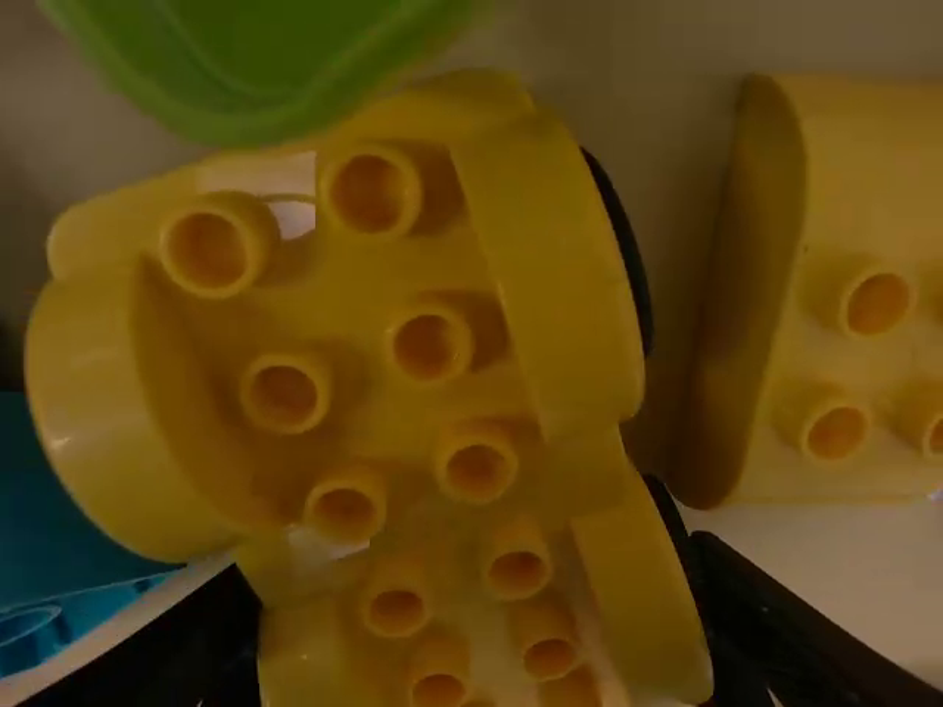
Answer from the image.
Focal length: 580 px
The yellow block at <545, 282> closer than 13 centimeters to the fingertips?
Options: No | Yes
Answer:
Yes
